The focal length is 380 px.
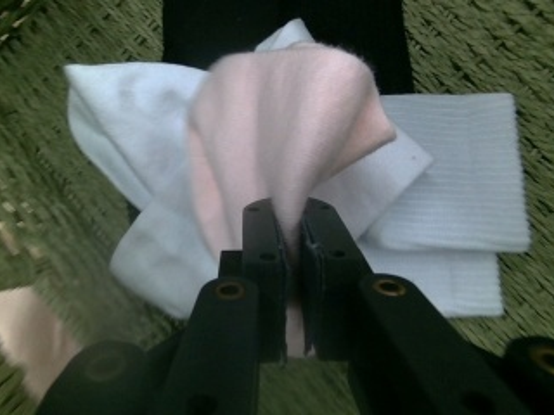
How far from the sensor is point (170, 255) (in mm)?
172

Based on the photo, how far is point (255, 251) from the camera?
8.3 cm

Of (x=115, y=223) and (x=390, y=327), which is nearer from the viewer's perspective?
(x=390, y=327)

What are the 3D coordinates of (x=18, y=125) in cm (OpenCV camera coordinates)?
(-14.6, -4.7, 20.2)

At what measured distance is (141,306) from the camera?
0.595 feet

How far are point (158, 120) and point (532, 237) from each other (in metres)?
0.18

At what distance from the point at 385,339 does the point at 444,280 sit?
0.13 m

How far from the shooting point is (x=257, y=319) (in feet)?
0.21

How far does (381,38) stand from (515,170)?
85 millimetres

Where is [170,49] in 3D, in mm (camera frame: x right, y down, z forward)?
(-57, -85, 197)

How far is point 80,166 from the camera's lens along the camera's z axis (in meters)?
0.20

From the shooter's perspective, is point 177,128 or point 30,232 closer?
point 30,232

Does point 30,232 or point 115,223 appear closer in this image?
point 30,232

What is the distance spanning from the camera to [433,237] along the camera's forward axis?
16.1cm

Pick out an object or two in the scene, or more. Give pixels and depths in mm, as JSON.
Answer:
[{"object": "pink cloth", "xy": [276, 121], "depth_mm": 112}]

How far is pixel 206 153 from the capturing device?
15.0 cm

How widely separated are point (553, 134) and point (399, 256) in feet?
0.30

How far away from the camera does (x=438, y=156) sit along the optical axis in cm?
16.6
